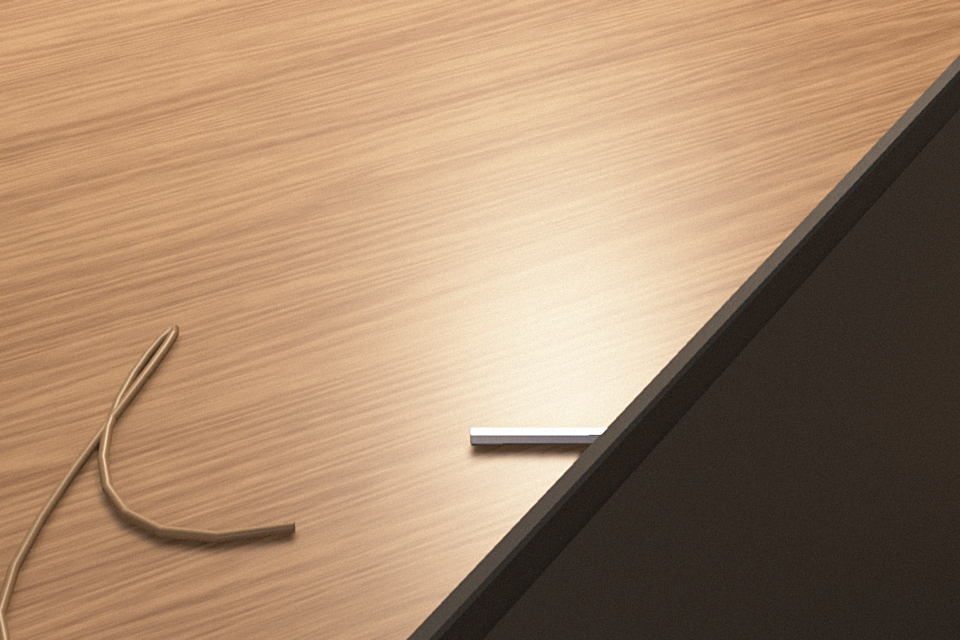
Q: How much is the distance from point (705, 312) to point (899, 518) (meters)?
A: 0.266 m.
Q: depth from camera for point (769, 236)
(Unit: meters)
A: 0.739 m.
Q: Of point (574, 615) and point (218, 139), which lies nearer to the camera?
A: Point (574, 615).
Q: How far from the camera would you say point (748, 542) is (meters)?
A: 0.382 m.
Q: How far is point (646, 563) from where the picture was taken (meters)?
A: 0.352 m.
